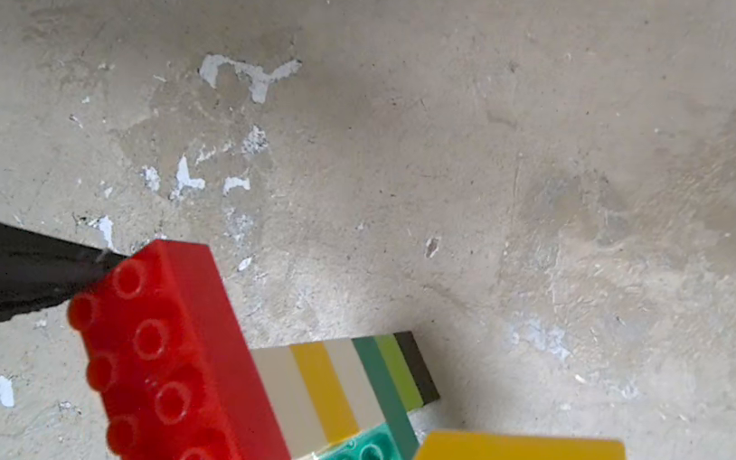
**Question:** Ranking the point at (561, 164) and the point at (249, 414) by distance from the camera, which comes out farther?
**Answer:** The point at (561, 164).

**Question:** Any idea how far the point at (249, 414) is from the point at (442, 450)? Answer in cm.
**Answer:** Around 8.8cm.

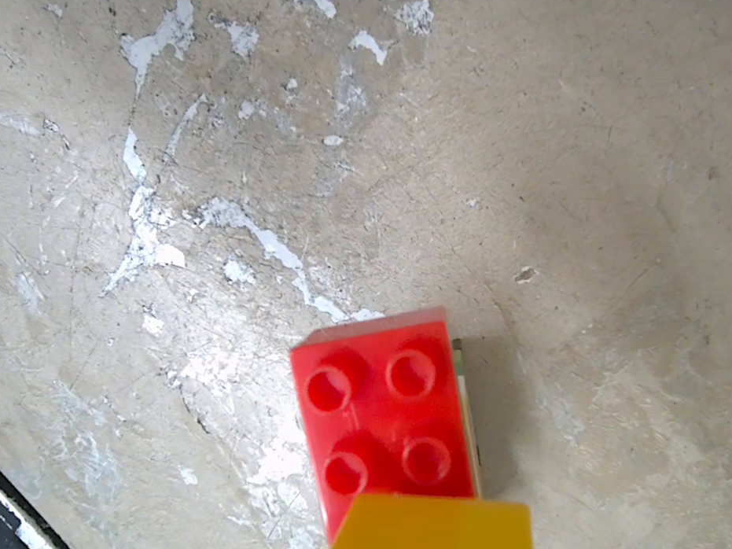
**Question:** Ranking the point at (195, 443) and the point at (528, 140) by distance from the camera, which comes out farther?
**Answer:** The point at (195, 443).

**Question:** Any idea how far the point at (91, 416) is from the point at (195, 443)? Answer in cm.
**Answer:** Around 5.1cm.

